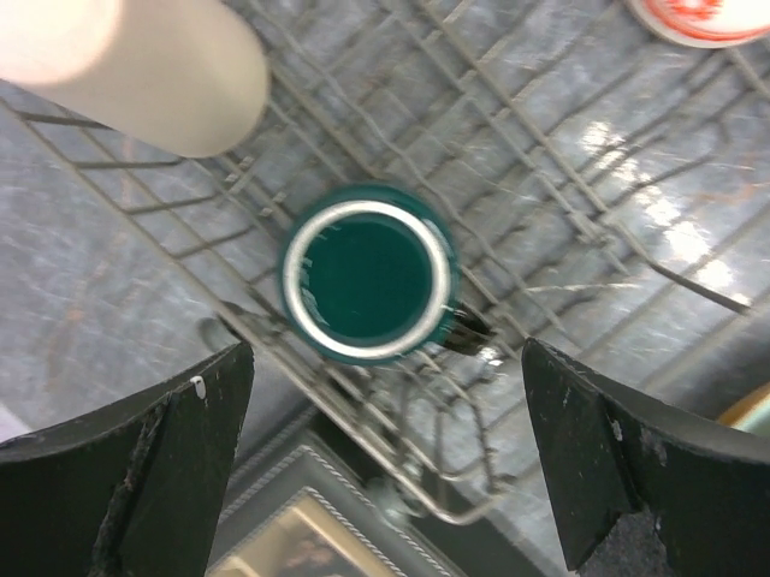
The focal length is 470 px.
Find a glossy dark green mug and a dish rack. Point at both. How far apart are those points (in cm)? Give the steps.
Glossy dark green mug: at (369, 269), depth ≈ 20.8 cm
Dish rack: at (566, 135), depth ≈ 27.3 cm
Difference in the image plane ≈ 13.7 cm
Depth difference = 27.3 - 20.8 = 6.5 cm
Total distance = sqrt(difference in the image plane^2 + depth difference^2) = sqrt(13.7^2 + 6.5^2) = 15.2 cm
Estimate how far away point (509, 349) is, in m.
0.307
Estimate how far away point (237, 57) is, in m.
0.225
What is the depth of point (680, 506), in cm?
6.7
